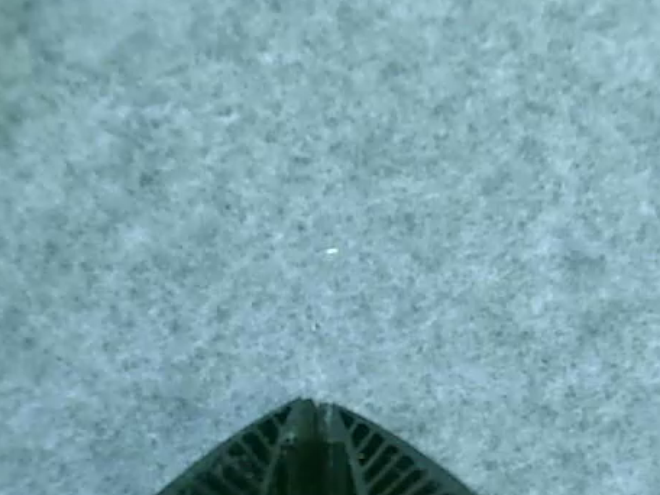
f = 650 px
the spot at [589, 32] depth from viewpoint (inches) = 5
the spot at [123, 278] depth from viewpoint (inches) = 5
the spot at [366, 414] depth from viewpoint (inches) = 5
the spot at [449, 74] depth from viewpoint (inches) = 5
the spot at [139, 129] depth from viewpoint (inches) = 5
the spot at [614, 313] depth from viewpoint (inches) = 5
